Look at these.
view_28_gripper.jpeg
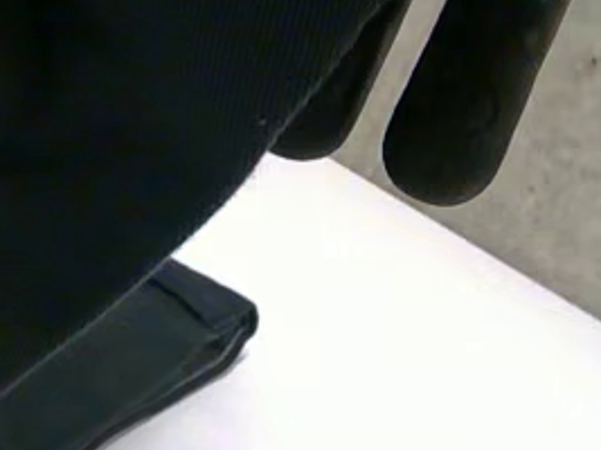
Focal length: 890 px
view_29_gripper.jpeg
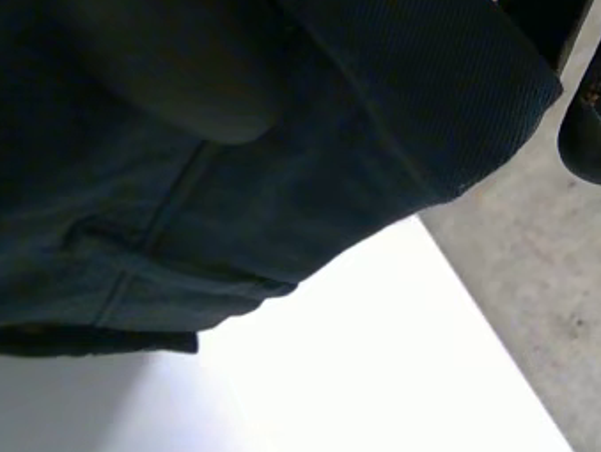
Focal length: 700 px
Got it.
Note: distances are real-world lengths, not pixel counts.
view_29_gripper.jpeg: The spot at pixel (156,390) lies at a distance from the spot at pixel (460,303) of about 35.1 centimetres.
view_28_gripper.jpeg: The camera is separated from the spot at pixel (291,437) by 40.3 centimetres.
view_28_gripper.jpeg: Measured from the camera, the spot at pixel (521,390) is 52.6 centimetres away.
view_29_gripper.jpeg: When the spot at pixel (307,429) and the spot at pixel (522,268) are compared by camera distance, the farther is the spot at pixel (522,268).
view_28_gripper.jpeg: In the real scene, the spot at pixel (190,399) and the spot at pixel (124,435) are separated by 4.4 centimetres, point to point.
